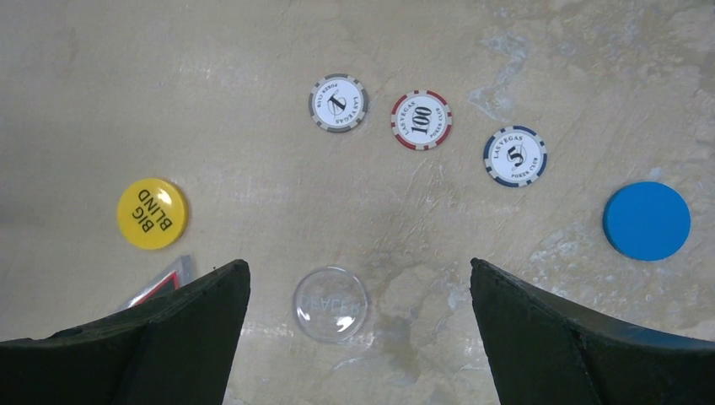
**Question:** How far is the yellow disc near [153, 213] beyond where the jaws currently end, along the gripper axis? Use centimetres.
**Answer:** About 8.8 cm, forward only.

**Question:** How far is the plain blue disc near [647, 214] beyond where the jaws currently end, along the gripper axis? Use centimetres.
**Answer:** About 7.0 cm, forward only.

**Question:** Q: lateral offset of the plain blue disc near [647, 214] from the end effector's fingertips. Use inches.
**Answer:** 7.1 in to the right or so.

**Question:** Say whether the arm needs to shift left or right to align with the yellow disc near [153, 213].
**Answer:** Left, as far as I can tell.

